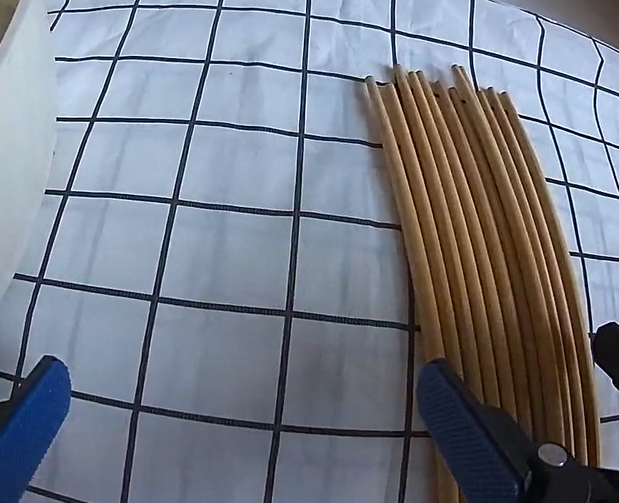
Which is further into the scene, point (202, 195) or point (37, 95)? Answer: point (202, 195)
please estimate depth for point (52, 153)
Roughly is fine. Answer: around 147 mm
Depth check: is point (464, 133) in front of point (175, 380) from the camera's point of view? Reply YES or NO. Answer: NO
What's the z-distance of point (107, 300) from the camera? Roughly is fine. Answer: around 143 mm
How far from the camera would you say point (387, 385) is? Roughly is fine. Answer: around 148 mm
